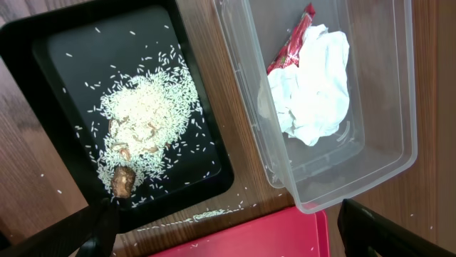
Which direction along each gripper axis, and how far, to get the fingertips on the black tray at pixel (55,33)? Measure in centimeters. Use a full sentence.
You'd move 20.0 centimeters to the left, 5.5 centimeters up and 21.6 centimeters forward.
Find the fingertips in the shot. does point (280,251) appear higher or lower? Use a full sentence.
In the shot, point (280,251) appears lower than the fingertips.
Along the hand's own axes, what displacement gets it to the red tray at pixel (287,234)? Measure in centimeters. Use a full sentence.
It's 10.9 centimeters to the right, 28.6 centimeters down and 22.3 centimeters forward.
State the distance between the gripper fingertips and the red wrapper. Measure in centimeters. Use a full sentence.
Distance from the claw tips to the red wrapper is estimated at 26.8 centimeters.
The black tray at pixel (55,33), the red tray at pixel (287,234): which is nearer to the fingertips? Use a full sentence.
Between the black tray at pixel (55,33) and the red tray at pixel (287,234), my fingertips are closest to the black tray.
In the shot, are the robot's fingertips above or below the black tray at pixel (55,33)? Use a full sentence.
In the shot, the robot's fingertips are below the black tray at pixel (55,33).
